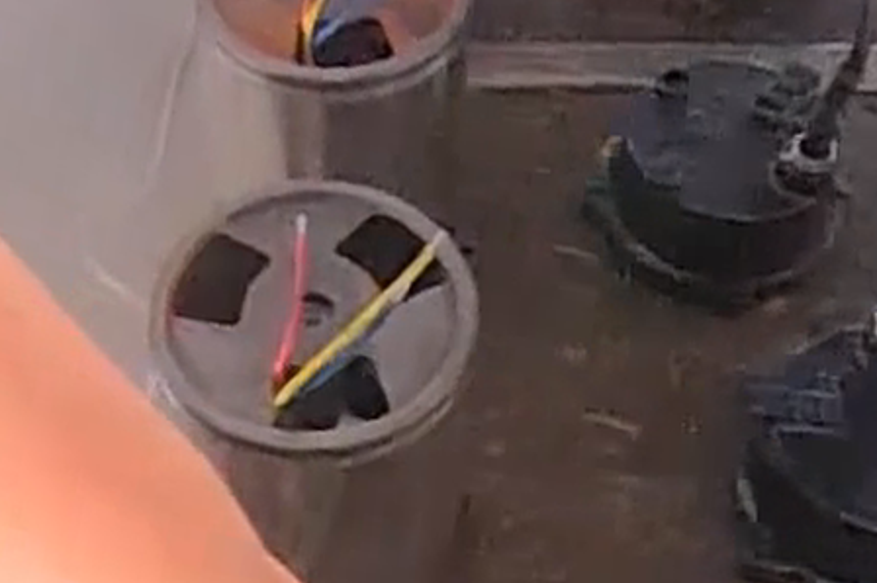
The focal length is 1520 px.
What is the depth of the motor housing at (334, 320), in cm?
55.8
